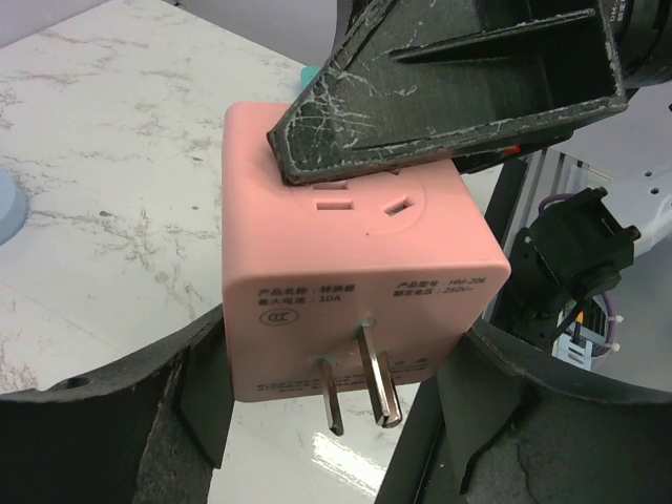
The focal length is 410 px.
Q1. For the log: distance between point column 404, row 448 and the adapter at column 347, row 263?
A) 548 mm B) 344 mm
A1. B

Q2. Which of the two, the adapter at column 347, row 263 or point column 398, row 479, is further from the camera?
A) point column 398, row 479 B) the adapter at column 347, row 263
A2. A

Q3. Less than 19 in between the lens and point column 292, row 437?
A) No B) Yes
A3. B

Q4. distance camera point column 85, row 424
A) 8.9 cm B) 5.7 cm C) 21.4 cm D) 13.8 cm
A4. B

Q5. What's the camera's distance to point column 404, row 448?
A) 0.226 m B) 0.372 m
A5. B

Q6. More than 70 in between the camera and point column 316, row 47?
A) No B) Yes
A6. A

